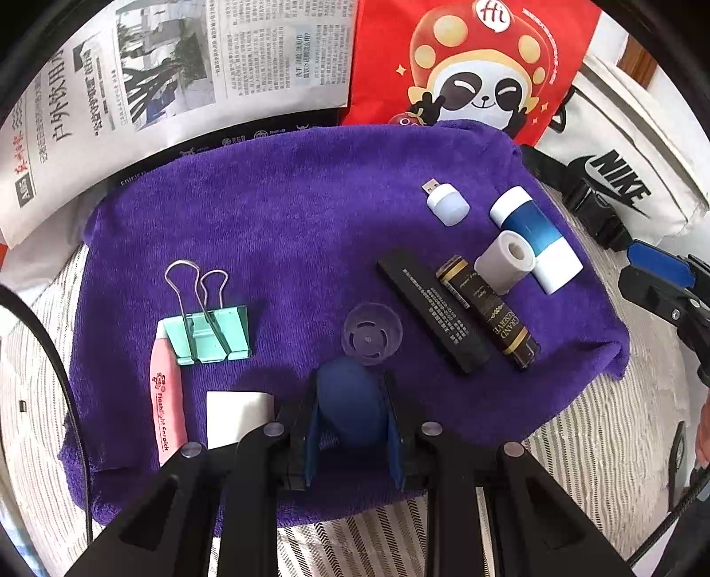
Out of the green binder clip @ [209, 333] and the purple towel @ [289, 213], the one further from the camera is the purple towel.
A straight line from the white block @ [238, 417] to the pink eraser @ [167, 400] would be 0.045 m long.
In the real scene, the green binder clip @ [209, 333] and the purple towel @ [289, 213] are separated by 0.092 m, point to point.
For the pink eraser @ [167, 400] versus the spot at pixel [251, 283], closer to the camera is the pink eraser @ [167, 400].
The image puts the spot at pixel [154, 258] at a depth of 0.140 m.
